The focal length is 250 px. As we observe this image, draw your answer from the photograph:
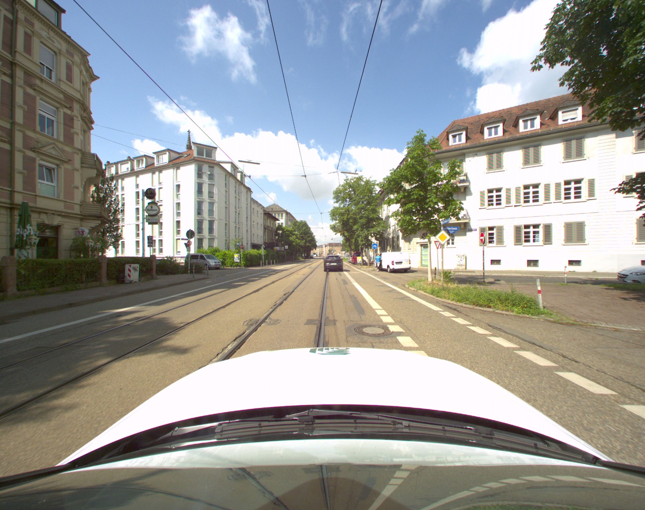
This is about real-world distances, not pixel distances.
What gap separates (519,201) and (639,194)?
14611 mm

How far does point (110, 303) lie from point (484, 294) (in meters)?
12.4

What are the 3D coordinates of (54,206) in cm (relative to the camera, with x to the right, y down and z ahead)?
(-1663, -300, 1561)

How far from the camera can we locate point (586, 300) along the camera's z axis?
24.9 feet

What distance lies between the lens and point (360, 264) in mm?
36293

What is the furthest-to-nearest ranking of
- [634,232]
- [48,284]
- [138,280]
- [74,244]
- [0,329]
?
1. [634,232]
2. [74,244]
3. [138,280]
4. [48,284]
5. [0,329]

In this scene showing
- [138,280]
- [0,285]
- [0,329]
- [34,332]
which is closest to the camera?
[34,332]

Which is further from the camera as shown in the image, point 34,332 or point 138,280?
point 138,280

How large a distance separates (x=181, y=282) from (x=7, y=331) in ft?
30.1

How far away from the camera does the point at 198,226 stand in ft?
134

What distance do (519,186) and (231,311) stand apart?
969 inches

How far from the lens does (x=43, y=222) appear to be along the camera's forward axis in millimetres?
15006

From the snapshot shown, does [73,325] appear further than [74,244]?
No

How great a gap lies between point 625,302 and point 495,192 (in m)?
17.3

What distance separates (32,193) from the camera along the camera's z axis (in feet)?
47.3

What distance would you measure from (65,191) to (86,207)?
1.40 meters

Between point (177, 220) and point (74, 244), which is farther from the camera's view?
point (177, 220)

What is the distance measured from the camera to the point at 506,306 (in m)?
6.86

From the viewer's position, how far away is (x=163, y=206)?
38.7 metres

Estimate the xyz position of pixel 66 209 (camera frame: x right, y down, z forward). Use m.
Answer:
(-16.63, -2.90, 16.29)

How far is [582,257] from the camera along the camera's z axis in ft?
61.7

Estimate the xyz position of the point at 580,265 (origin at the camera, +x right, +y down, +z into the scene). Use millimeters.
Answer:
(19955, 777, 18870)

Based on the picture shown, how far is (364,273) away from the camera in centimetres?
1960
